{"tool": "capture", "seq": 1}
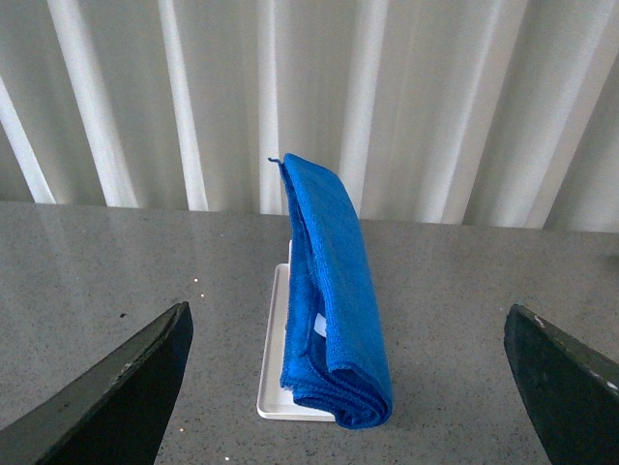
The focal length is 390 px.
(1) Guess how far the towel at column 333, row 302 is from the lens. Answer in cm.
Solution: Somewhere near 29 cm.
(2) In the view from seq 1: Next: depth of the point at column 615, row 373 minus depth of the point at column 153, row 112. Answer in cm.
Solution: Roughly -60 cm.
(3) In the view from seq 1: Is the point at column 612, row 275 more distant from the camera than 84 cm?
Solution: no
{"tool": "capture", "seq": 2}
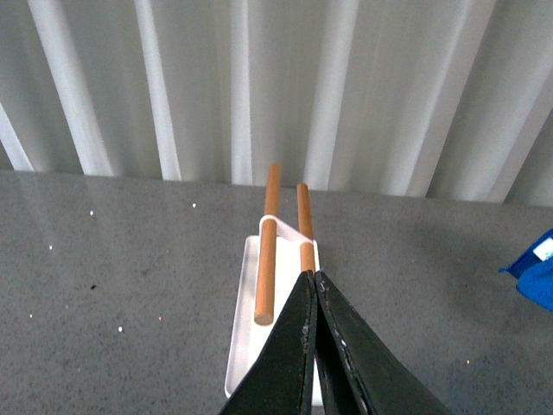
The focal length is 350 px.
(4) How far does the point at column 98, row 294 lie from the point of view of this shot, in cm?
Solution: That's 43 cm.
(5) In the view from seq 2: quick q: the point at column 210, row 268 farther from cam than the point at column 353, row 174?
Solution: no
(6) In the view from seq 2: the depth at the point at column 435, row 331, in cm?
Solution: 41 cm, roughly.
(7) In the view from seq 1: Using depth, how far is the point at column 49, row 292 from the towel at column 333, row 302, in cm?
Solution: They're about 44 cm apart.
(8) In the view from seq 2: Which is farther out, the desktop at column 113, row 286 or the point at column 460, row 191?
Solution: The point at column 460, row 191, it's more distant.
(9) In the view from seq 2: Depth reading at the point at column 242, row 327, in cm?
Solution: Somewhere near 40 cm.
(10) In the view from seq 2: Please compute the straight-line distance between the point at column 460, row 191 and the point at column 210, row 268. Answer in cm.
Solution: Just about 53 cm.
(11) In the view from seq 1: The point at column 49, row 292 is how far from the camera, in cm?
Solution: That's 52 cm.
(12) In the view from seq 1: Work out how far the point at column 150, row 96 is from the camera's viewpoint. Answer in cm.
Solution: I'd estimate 66 cm.
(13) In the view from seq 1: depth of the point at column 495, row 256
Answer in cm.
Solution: Looks like 64 cm.
